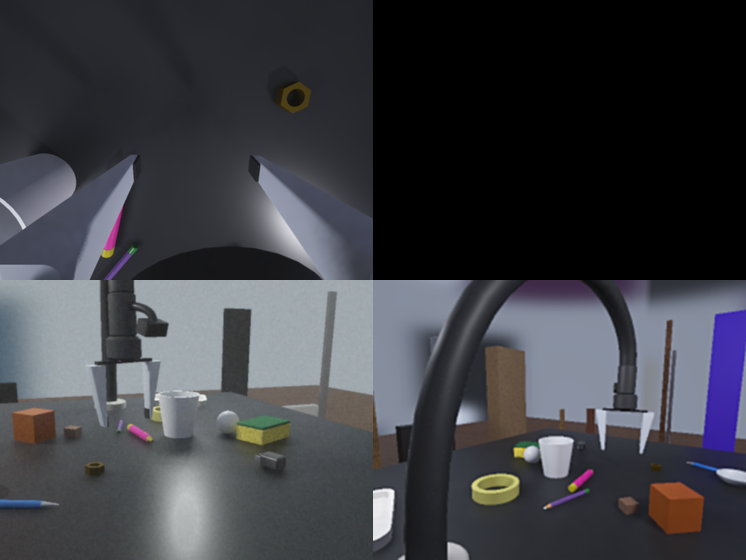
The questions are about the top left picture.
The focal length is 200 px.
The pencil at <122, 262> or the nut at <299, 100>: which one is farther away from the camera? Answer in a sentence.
Between the nut at <299, 100> and the pencil at <122, 262>, the one that lies farther from the camera is the pencil.

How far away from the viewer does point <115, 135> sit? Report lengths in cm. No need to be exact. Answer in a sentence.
The distance from the camera to point <115, 135> comes out to 22cm.

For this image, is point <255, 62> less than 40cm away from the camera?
yes

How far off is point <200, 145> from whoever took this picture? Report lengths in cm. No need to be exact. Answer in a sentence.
The distance from the camera to point <200, 145> is 22cm.

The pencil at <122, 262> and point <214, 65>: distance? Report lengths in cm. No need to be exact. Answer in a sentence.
The actual distance between the pencil at <122, 262> and point <214, 65> is close to 26cm.

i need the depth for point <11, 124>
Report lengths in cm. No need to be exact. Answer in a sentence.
The distance from the camera to point <11, 124> is 22cm.

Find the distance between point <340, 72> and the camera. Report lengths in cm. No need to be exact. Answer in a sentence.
In this image, the depth of point <340, 72> is roughly 20cm.

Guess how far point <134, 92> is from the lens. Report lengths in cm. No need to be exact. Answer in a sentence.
The camera sees point <134, 92> at a depth of 21cm.

